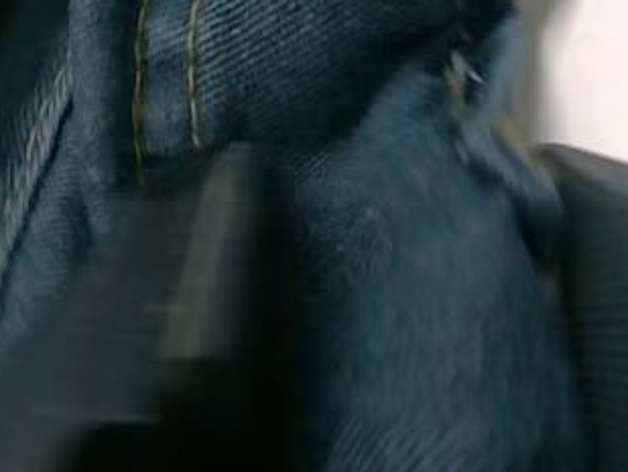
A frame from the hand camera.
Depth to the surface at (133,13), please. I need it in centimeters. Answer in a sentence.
The range from the camera to the surface at (133,13) is 9.1 cm.
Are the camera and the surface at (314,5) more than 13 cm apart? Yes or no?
no
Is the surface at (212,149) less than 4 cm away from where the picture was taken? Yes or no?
no
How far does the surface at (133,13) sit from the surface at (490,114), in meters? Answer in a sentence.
In the real scene, the surface at (490,114) and the surface at (133,13) are separated by 0.043 m, point to point.
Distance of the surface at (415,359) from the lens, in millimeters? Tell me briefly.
The surface at (415,359) is at a depth of 75 mm.
